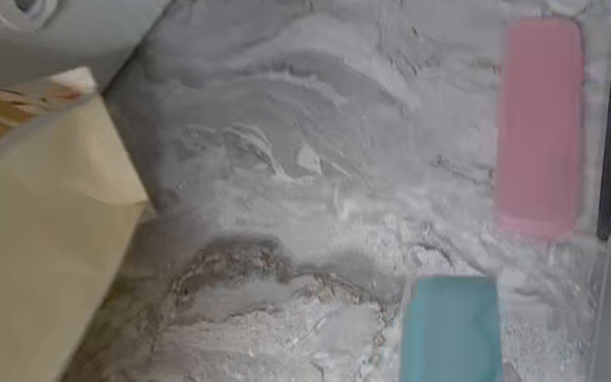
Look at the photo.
### Along the viewing direction, how far away is point (573,370)?
(A) 0.360 m
(B) 0.544 m
(A) 0.360 m

### How distant is point (573,93) from point (535,47)?
(A) 0.068 m
(B) 0.099 m
(A) 0.068 m

### Can you tell me which is farther away, point (221,12) or point (573,93)?
(A) point (573,93)
(B) point (221,12)
(B) point (221,12)

